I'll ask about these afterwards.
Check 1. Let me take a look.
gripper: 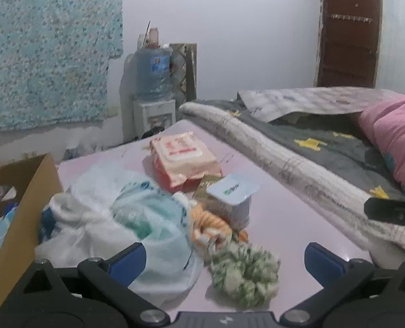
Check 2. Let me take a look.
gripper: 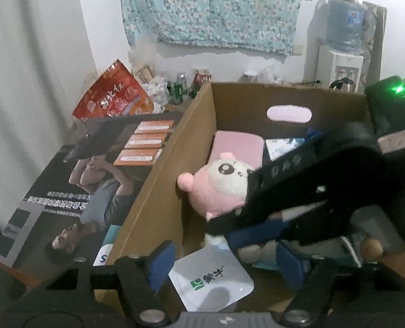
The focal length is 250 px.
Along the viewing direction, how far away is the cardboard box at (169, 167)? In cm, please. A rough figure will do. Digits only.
26

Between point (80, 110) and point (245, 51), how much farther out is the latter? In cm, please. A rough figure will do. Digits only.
46

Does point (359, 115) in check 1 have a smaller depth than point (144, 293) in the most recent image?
nope

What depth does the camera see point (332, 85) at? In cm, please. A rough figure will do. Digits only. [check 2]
141

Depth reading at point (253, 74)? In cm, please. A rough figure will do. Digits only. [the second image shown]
171

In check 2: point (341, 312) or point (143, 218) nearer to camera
point (341, 312)

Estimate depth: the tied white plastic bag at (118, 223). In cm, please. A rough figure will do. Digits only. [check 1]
24

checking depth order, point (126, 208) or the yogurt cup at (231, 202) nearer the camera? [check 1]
point (126, 208)

